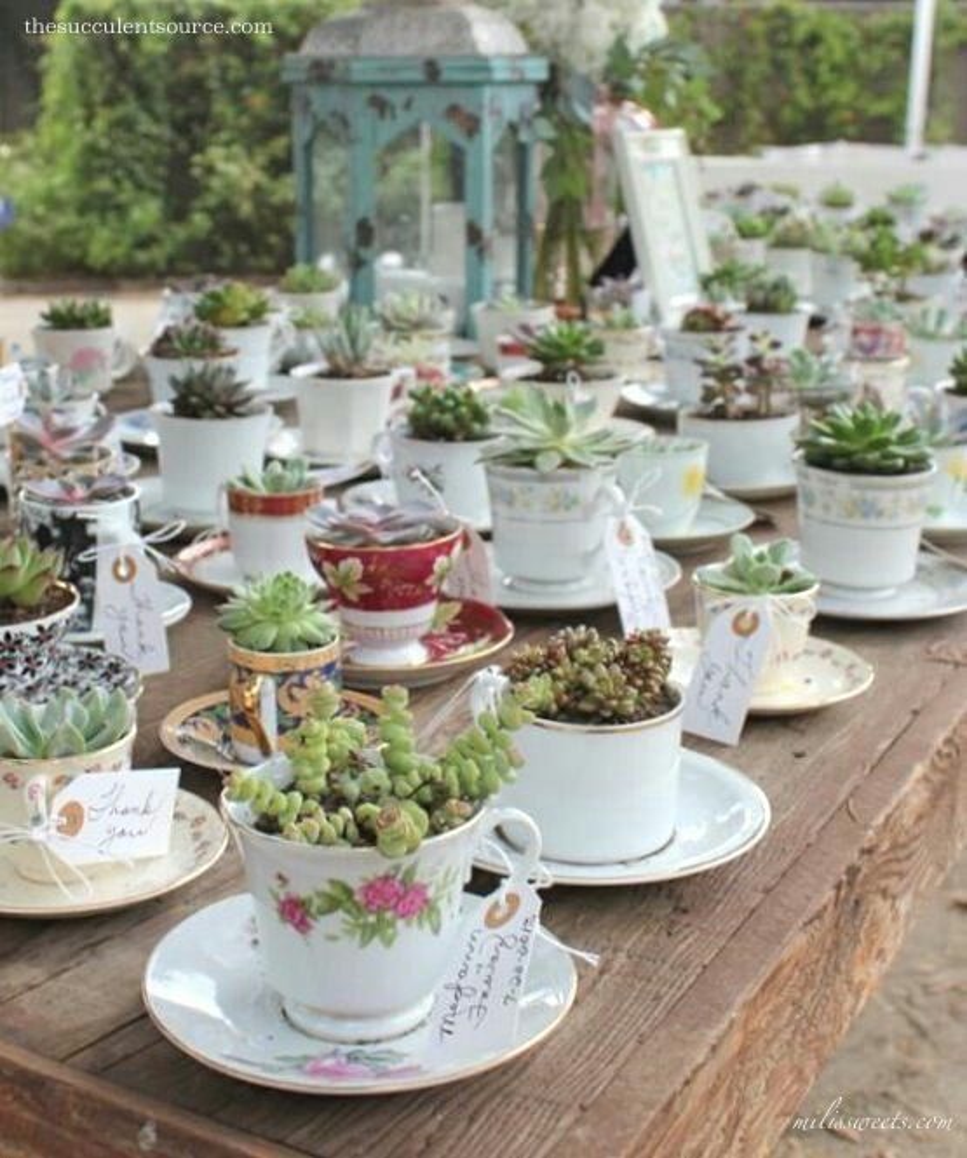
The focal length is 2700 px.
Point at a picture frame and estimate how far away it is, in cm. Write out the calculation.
Position in the image: (662, 215)
Edges: (640, 119), (680, 317)
Size in pixels = √((680 − 640)² + (317 − 119)²) = 202 px
Actual size ≈ 17.5 cm
Distance = focal length × actual size / size in pixels = 2700 × 17.5 / 202 = 233.9 cm
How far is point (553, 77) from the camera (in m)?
2.303
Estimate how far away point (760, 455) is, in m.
1.646
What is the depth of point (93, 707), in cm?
101.6
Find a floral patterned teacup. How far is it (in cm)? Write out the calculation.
Position in the image: (361, 922)
Edges: (263, 960), (539, 855)
Size in pixels = √((539 − 263)² + (960 − 855)²) = 295 px
Actual size ≈ 9.7 cm
Distance = focal length × actual size / size in pixels = 2700 × 9.7 / 295 = 88.8 cm
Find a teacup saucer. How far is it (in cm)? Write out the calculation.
Position in the image: (281, 1047)
Edges: (142, 991), (542, 1040)
Size in pixels = √((542 − 142)² + (1040 − 991)²) = 403 px
Actual size ≈ 13.6 cm
Distance = focal length × actual size / size in pixels = 2700 × 13.6 / 403 = 91.1 cm
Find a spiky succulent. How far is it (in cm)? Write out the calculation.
Position in the image: (380, 775)
Edges: (230, 800), (516, 754)
Size in pixels = √((516 − 230)² + (800 − 754)²) = 290 px
Actual size ≈ 9.7 cm
Distance = focal length × actual size / size in pixels = 2700 × 9.7 / 290 = 90.3 cm
